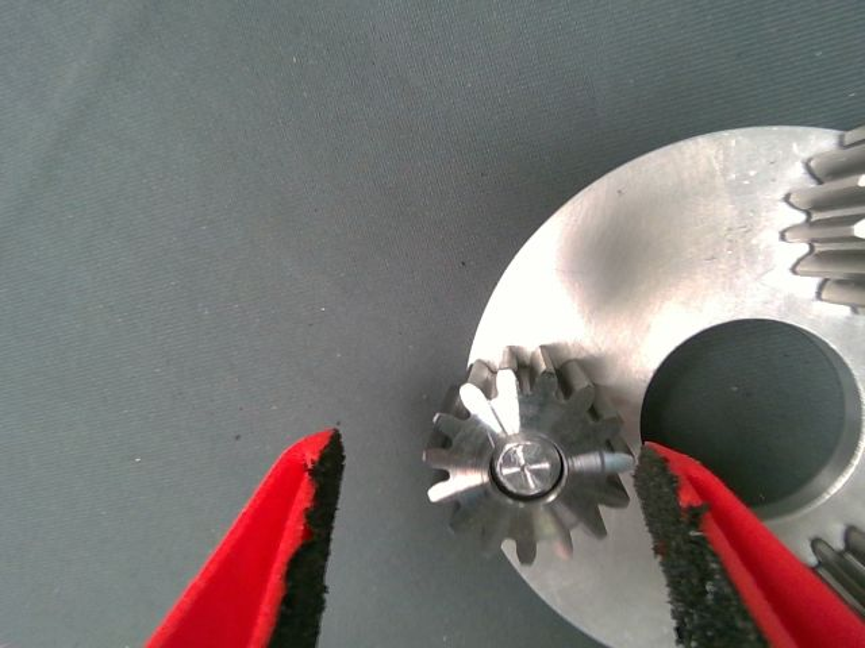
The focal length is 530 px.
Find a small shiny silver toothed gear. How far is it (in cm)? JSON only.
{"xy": [530, 451], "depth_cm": 10.5}
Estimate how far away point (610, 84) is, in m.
0.12
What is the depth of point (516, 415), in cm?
10.7
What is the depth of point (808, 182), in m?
0.11
